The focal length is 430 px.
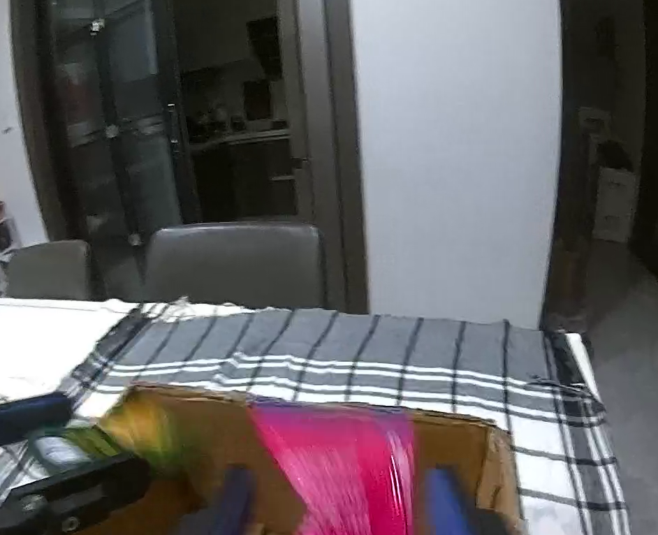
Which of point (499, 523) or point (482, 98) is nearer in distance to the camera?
point (499, 523)

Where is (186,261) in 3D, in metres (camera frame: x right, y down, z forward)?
(-0.259, -0.018, 0.758)

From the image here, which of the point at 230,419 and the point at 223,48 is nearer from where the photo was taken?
the point at 230,419

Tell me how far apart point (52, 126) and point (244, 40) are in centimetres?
210.7

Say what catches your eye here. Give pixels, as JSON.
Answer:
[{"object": "blurred pink snack packet", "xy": [357, 520]}]

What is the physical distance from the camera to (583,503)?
11.20 inches

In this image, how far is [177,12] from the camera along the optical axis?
3.283 metres

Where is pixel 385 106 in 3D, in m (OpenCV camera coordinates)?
(0.160, -0.486, 1.216)

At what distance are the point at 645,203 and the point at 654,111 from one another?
0.700 m

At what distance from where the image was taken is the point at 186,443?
26.6 centimetres

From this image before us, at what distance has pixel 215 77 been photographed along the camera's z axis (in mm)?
3540

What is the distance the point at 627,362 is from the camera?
1.548 m

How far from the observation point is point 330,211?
5.038ft

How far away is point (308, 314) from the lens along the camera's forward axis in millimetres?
634

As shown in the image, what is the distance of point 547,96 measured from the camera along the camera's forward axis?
105.5 cm

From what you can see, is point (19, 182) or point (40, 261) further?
point (19, 182)

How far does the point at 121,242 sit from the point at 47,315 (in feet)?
3.838

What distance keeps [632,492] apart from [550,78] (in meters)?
1.272
